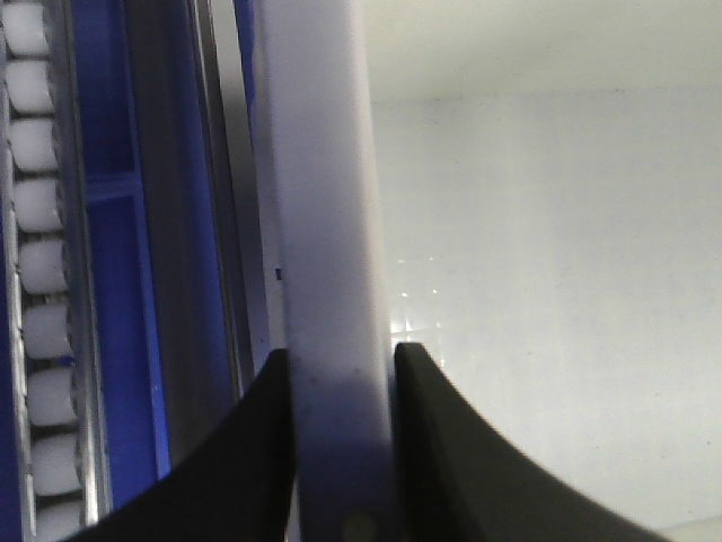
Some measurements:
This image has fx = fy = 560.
**Question:** As seen in the photo, which lies farther from the camera: point (518, 268) or point (368, 436)? Return JSON.
**Answer:** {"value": "point (518, 268)"}

**Question:** Depth to the roller lane located at (40, 272), please. Use cm. Return JSON.
**Answer:** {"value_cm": 29.2}

**Question:** distance point (368, 436) and the roller lane located at (40, 272)
Use cm. Return JSON.
**Answer:** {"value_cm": 26.2}

**Question:** Check whether point (666, 175) lies at a greater depth than point (601, 28). Return JSON.
**Answer:** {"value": true}

**Question:** If I'm looking through this camera, how far away is point (652, 26), in cm? Return JSON.
**Answer:** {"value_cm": 25.4}

**Question:** Tell me the distance from the camera to point (207, 175). Use cm. Return JSON.
**Answer:** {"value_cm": 30.5}

